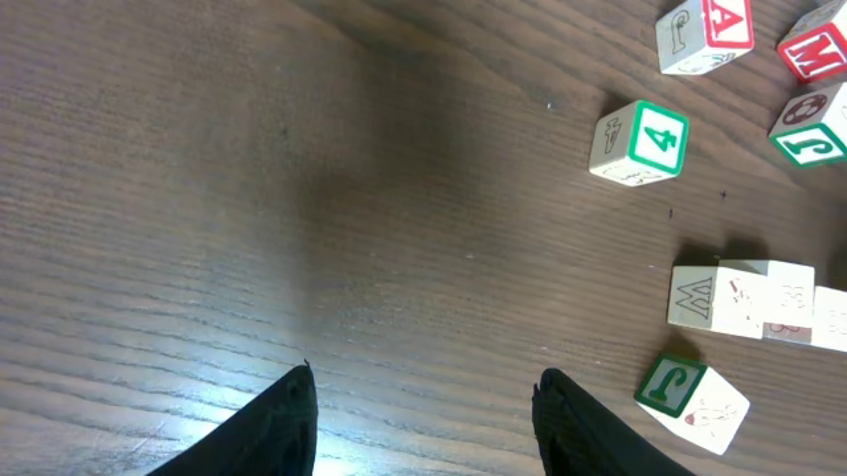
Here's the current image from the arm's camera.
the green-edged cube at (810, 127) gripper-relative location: right 8.1 inches, then up 1.0 inches, then forward 6.3 inches
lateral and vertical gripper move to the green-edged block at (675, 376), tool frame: right 4.8 inches, then down 3.1 inches
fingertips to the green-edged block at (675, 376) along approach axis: 3.4 inches
